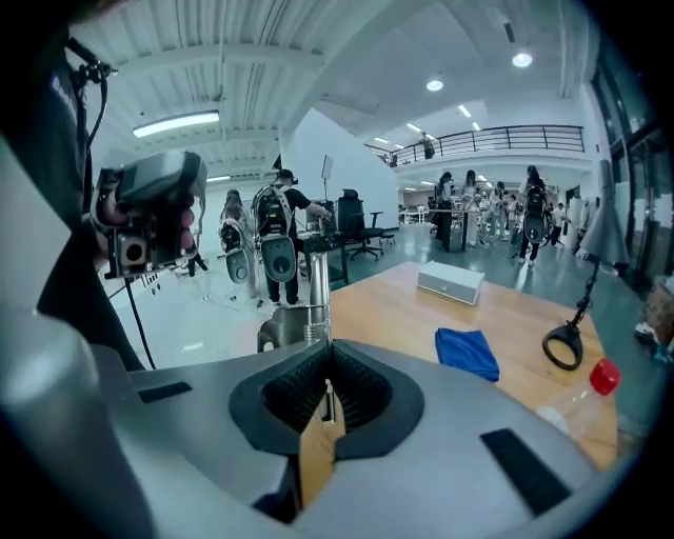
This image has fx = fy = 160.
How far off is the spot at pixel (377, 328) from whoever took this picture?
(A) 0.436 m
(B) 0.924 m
(A)
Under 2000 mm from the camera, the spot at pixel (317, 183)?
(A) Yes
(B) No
(B)
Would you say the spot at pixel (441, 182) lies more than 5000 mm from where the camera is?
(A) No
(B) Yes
(A)
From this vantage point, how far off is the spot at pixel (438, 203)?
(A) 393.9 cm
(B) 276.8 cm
(B)
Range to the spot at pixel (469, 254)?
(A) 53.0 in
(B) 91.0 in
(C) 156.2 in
(B)
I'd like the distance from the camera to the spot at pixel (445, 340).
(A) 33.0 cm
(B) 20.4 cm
(A)
